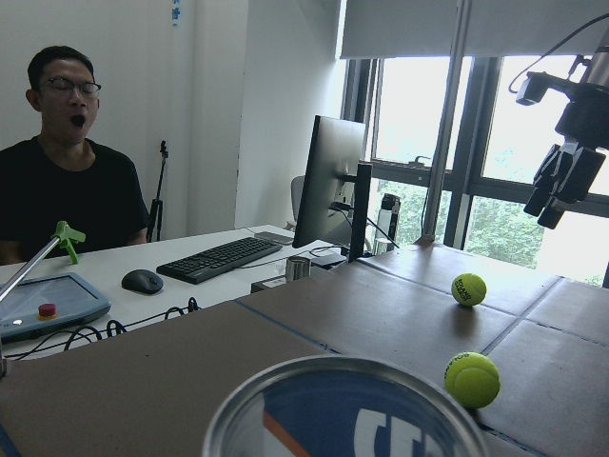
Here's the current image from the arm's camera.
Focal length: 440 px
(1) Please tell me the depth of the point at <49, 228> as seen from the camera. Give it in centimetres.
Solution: around 128.0 centimeters
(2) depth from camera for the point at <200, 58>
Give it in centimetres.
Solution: around 241.9 centimeters
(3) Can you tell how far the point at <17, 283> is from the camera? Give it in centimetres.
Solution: around 89.8 centimeters
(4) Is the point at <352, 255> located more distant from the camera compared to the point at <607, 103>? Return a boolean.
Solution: true
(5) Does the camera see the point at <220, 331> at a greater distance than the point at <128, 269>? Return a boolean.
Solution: false
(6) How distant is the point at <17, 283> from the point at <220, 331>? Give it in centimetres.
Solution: around 50.0 centimeters
